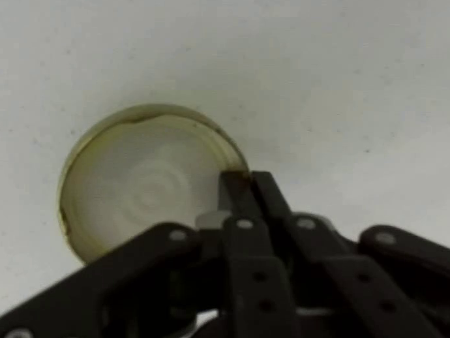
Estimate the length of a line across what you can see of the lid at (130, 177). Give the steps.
Actual span: about 6.3 cm
Endpoints: (58, 202), (234, 142)
Span in pixels = sqrt((234 - 58)^2 + (202 - 142)^2) = 186 px
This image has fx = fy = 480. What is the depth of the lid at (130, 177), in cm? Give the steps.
Distance from the camera = focal length * actual span / span in pixels = 480 * 6.3 / 186 = 16.3 cm
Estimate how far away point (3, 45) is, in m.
0.157
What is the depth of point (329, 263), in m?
0.103
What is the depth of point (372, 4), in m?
0.165
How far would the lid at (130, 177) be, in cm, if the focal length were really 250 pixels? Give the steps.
Distance from the camera = focal length * actual span / span in pixels = 250 * 6.3 / 186 = 8.5 cm
